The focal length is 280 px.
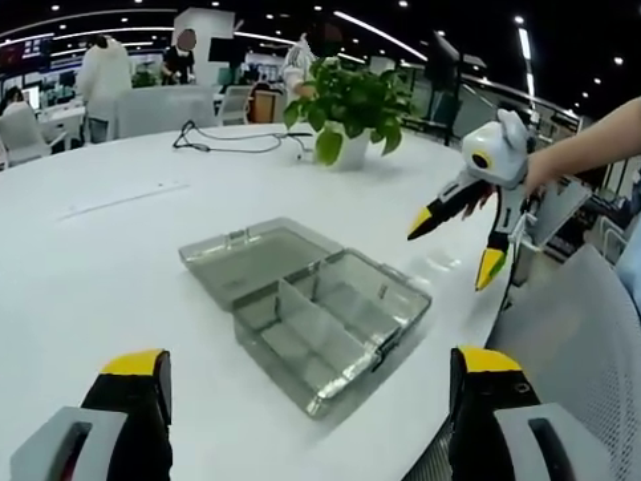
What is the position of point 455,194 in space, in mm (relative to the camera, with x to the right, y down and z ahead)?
(173, -57, 325)

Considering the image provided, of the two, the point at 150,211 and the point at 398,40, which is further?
the point at 398,40

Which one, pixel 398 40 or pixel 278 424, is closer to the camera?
pixel 278 424

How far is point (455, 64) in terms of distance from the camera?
1.626m

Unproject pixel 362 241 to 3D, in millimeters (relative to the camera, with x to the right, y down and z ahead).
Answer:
(67, 1, 439)

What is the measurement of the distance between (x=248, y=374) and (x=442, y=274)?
30.7cm

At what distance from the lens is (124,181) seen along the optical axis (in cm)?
50.7

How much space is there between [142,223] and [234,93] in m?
2.691

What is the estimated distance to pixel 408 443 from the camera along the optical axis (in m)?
0.175

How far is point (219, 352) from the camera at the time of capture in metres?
0.228

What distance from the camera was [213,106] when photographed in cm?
112.3

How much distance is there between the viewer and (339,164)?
73.2 cm

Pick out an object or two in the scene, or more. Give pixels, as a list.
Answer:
- bare forearm (593, 146)

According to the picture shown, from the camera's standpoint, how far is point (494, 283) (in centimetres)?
38.6

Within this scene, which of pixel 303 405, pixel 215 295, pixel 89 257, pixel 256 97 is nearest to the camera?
pixel 303 405

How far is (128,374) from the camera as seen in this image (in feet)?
0.241

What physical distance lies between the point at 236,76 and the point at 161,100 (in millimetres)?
3016

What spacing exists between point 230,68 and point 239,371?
4.098 m
